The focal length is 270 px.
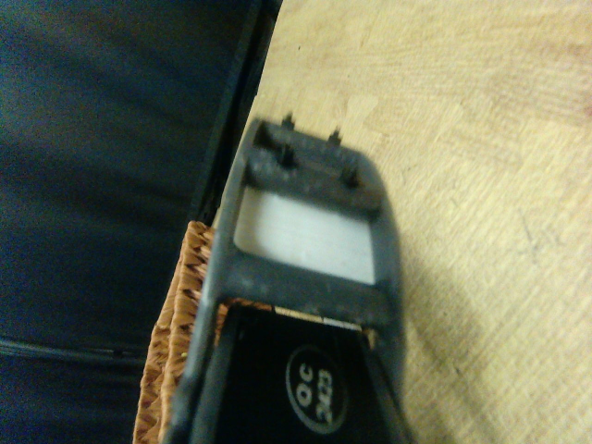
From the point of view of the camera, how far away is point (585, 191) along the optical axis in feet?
0.240

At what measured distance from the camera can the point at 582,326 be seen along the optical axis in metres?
0.066
